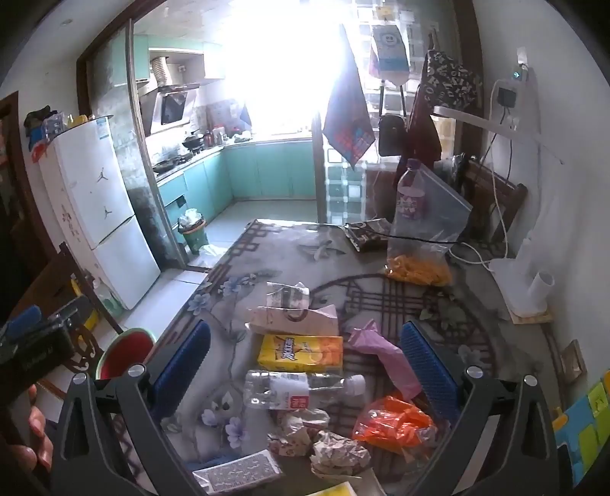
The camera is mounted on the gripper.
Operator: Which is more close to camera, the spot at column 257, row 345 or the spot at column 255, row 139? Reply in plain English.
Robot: The spot at column 257, row 345 sits closer.
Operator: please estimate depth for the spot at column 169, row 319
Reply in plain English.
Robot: 1.39 m, roughly.
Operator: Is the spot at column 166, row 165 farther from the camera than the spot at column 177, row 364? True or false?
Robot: true
